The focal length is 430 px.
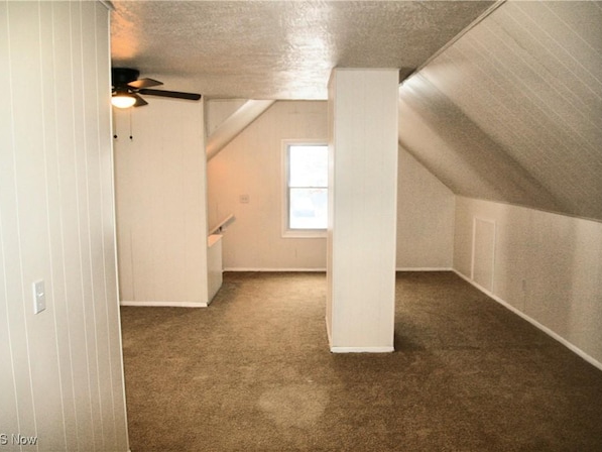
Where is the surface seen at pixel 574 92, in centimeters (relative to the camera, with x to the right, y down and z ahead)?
(143, -70, 225)

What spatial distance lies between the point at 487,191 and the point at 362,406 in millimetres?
3348

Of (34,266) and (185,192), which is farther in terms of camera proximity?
(185,192)

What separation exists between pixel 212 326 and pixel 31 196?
3.06 m

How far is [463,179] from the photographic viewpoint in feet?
18.2

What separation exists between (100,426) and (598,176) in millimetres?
3188

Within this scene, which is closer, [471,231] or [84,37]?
[84,37]

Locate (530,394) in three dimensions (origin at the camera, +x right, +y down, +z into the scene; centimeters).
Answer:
(156, 115, 292)

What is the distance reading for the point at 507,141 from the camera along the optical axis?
340 centimetres

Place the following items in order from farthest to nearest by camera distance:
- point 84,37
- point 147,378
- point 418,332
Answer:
point 418,332 → point 147,378 → point 84,37

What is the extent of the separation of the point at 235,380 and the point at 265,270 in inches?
146

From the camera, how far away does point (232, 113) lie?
514 cm

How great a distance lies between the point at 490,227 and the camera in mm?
5284

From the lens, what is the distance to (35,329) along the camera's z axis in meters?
1.49

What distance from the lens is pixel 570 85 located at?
2226 millimetres

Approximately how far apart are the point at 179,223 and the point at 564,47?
13.1ft

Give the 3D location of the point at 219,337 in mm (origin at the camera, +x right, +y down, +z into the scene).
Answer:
(-764, 1042, 4019)

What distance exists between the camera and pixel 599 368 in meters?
3.26

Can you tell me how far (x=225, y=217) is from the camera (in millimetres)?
6756

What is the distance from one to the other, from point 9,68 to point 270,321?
11.5 feet

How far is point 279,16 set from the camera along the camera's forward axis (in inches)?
92.3

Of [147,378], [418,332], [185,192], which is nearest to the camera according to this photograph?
[147,378]

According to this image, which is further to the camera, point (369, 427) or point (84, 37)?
point (369, 427)
